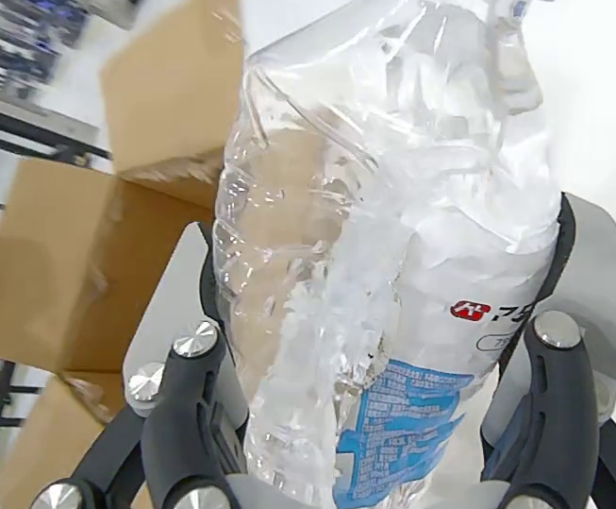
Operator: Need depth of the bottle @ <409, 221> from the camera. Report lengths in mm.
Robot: Roughly 83 millimetres from the viewpoint.
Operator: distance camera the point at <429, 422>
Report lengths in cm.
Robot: Close to 10.5 centimetres.
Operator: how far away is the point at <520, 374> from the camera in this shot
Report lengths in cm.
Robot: Roughly 7.8 centimetres from the viewpoint.
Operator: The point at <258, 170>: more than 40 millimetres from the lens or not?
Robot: yes
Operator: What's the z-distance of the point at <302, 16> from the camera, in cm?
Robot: The depth is 197.5 centimetres.
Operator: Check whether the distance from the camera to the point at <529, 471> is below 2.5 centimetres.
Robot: no
